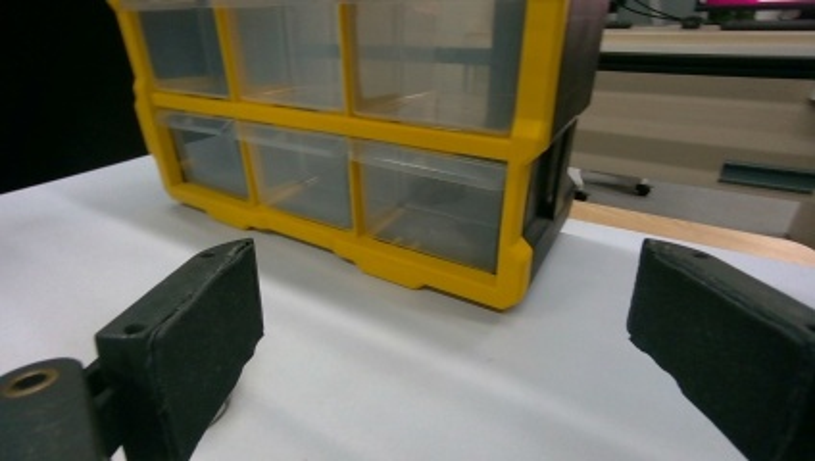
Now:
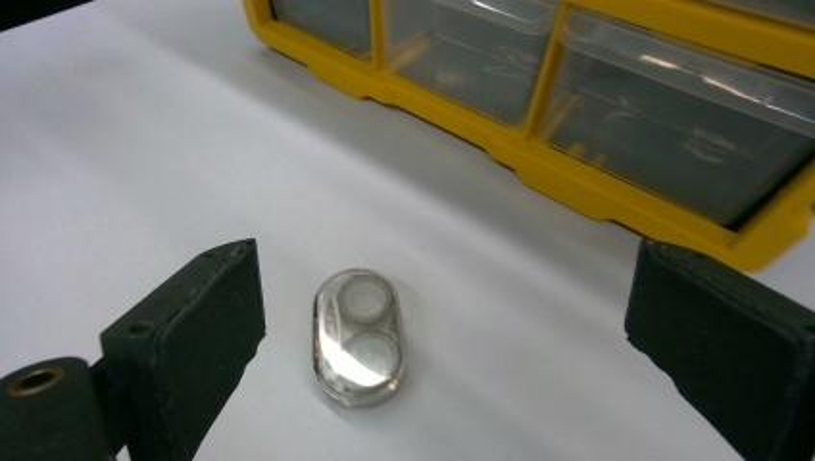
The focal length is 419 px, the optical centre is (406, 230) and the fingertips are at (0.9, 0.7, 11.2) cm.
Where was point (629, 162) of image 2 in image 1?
[435, 244]
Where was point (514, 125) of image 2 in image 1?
[349, 229]
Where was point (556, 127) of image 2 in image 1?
[383, 228]
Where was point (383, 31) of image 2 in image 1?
[255, 175]
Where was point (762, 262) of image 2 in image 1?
[518, 291]
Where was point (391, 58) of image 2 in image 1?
[266, 197]
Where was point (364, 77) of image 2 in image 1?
[244, 211]
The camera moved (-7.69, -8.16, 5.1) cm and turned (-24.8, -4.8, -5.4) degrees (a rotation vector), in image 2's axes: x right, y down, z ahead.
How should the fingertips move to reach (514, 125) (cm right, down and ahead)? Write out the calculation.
In image 1: (349, 229)
Lens distortion: small
Corrected for the turn = (349, 229) rotated by (24.8, 4.8, 5.4) degrees = (390, 32)
Parallax in x = 390 − 514 = -124 px
Pixels from centre = 390 − 406 = -16 px
Depth = (focal length × move right − pixels from centre × move ahead) / parallax = (419 × (-7.69) − (-16) × 5.1) / (-124) = (-3222.11 − (-81.6)) / (-124) = -3140.51 / (-124) = 25.3 cm
Right of the camera = (x − centre x) × depth / focal length = (514 − 406) × 25.3 / 419 = 6.5 cm
Down from the camera = (y − centre y) × depth / focal length = (125 − 230) × 25.3 / 419 = -6.3 cm
From the fingertips = (right, down, depth) − fingertips = (6.5, -6.3, 25.3) − (0.9, 0.7, 11.2) = (5.6, -7.0, 14.1) cm
Between the fingers? no
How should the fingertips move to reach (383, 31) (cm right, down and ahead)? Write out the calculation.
In image 1: (255, 175)
Lens distortion: small
Corrected for the turn = (255, 175) rotated by (24.8, 4.8, 5.4) degrees = (287, -45)
Parallax in x = 287 − 383 = -96 px
Pixels from centre = 287 − 406 = -119 px
Depth = (focal length × move right − pixels from centre × move ahead) / parallax = (419 × (-7.69) − (-119) × 5.1) / (-96) = (-3222.11 − (-606.9)) / (-96) = -2615.21 / (-96) = 27.2 cm
Right of the camera = (x − centre x) × depth / focal length = (383 − 406) × 27.2 / 419 = -1.5 cm
Down from the camera = (y − centre y) × depth / focal length = (31 − 230) × 27.2 / 419 = -12.9 cm
From the fingertips = (right, down, depth) − fingertips = (-1.5, -12.9, 27.2) − (0.9, 0.7, 11.2) = (-2.4, -13.6, 16.0) cm
Between the fingers? no
